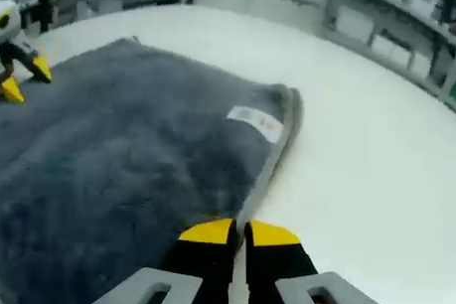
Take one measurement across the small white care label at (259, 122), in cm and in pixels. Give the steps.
Real size ≈ 5.4 cm
Opposite edges: (233, 107), (281, 134)
Size in the image = √((281 − 233)² + (134 − 107)²) = 55 px
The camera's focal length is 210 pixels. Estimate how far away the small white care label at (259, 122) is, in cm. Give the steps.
Distance = focal length × real size / size in the image = 210 × 5.4 / 55 = 20.6 cm
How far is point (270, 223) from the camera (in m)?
0.135
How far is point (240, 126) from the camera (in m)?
0.189
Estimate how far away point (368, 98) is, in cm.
37.0
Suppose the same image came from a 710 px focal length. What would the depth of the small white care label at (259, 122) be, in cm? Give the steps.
Distance = focal length × real size / size in the image = 710 × 5.4 / 55 = 69.7 cm
